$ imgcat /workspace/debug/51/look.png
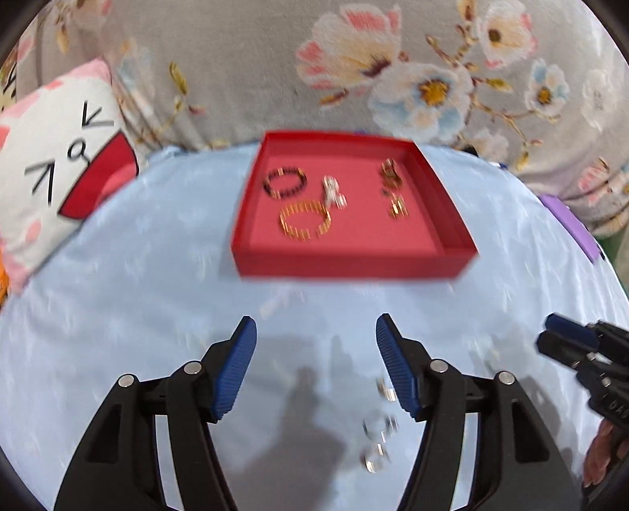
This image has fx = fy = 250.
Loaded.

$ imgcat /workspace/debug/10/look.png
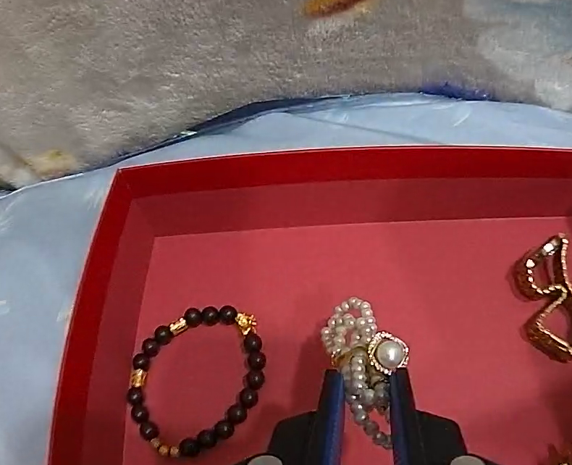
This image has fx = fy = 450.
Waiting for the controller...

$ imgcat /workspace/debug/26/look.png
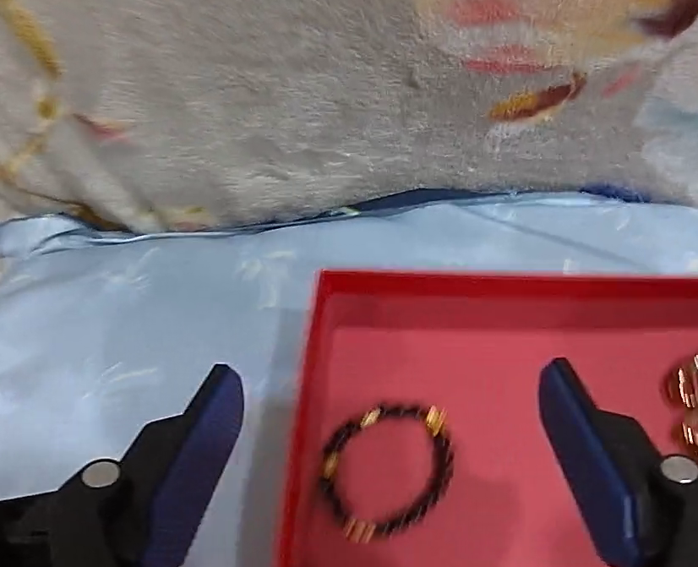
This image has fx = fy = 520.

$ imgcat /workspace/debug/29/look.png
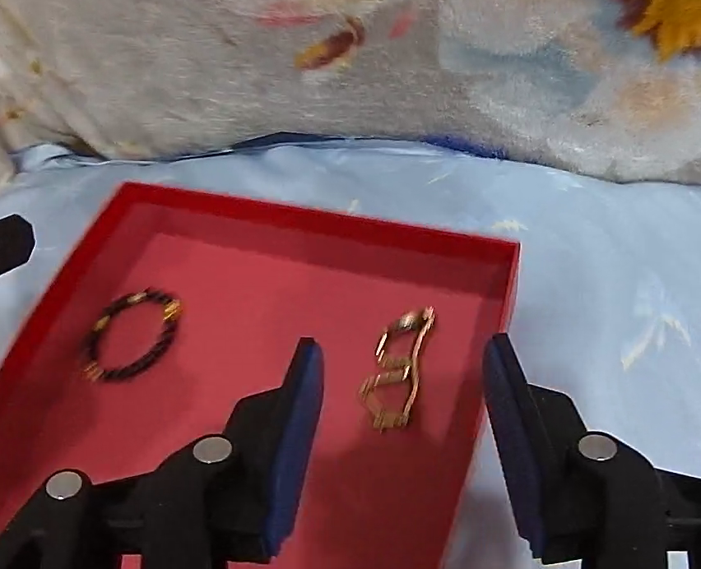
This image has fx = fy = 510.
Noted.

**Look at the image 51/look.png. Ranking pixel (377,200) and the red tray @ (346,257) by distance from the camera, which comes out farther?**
pixel (377,200)

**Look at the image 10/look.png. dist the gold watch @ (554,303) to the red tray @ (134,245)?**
194 mm

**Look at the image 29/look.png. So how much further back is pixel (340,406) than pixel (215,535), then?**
167 mm

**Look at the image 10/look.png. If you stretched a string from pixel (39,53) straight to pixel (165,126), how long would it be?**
106 mm

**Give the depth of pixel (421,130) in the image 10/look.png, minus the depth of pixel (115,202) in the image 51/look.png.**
-40 mm

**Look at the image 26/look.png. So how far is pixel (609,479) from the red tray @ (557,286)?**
169 mm

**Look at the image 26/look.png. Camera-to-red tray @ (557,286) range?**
232 mm

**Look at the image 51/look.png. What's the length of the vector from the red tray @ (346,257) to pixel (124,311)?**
230 mm

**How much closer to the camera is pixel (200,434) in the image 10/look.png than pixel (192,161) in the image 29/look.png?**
238 mm

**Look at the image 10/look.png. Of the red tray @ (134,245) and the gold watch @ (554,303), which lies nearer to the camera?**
the gold watch

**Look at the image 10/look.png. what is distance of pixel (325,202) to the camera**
207 mm

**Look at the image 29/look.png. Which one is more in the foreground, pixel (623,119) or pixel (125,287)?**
pixel (623,119)

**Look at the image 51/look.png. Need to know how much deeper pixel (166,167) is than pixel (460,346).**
166 mm

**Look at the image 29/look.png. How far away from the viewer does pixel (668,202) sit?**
261 mm

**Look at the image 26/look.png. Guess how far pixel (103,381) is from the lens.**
261 mm

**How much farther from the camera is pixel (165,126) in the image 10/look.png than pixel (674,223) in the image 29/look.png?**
50 mm

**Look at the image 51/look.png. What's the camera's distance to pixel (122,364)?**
153 mm

